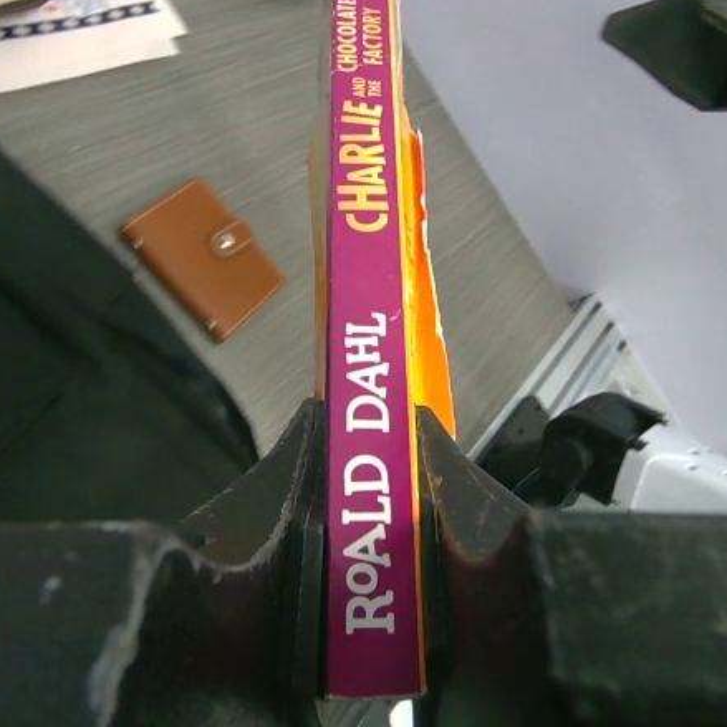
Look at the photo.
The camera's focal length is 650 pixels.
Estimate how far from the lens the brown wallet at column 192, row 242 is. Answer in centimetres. It's 46 cm away.
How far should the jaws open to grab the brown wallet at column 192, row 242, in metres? I'd say 0.10 m.
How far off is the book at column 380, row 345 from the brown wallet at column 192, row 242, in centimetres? Estimated: 40 cm.
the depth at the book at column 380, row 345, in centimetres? Around 10 cm.
